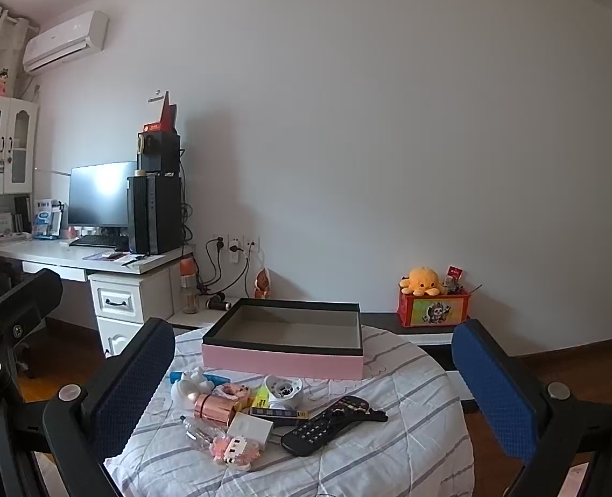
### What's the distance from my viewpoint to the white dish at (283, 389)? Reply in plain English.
That's 0.46 m.

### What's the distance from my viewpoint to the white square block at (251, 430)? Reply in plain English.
That's 0.37 m.

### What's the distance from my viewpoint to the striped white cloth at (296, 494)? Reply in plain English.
That's 0.28 m.

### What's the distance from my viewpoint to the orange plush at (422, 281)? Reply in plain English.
That's 1.46 m.

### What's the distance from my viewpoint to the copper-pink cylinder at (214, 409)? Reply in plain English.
That's 0.38 m.

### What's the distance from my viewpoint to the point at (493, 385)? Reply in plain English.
That's 0.08 m.

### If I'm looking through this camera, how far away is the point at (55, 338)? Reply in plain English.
1.84 m or so.

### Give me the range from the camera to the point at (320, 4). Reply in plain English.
I'd estimate 1.50 m.

